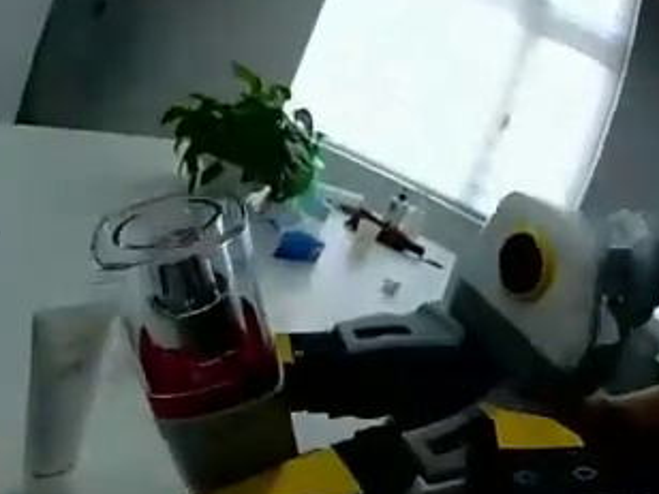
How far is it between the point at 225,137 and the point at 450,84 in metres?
1.78

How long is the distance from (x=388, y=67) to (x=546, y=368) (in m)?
2.60

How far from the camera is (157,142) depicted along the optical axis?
151.3cm

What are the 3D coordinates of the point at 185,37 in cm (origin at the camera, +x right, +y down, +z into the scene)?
(-96.3, -146.8, 281.2)

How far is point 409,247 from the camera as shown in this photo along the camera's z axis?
5.241 ft

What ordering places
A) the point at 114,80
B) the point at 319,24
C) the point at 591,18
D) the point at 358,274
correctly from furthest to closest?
1. the point at 114,80
2. the point at 319,24
3. the point at 591,18
4. the point at 358,274

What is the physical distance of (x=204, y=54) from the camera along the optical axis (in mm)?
2792

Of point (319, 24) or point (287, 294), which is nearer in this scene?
point (287, 294)

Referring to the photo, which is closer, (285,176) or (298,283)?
(298,283)

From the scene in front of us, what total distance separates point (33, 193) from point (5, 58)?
2.50m

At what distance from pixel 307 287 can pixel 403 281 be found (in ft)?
1.39

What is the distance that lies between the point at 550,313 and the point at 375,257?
3.911 feet

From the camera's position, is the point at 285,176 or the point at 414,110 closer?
the point at 285,176

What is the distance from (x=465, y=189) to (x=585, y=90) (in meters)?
0.92

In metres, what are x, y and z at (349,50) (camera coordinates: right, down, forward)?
(0.159, -1.165, 2.550)

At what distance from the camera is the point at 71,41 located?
3114 mm

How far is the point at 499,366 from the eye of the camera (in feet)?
0.57

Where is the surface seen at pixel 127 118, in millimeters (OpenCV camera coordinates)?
(-1482, -958, 3039)

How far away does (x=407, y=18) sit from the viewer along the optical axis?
2.42m

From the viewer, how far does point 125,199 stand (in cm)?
89.0

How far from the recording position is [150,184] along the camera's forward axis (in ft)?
3.47

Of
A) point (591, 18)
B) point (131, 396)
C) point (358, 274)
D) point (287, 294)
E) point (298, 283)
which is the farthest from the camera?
point (591, 18)

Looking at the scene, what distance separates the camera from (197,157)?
3.413 feet
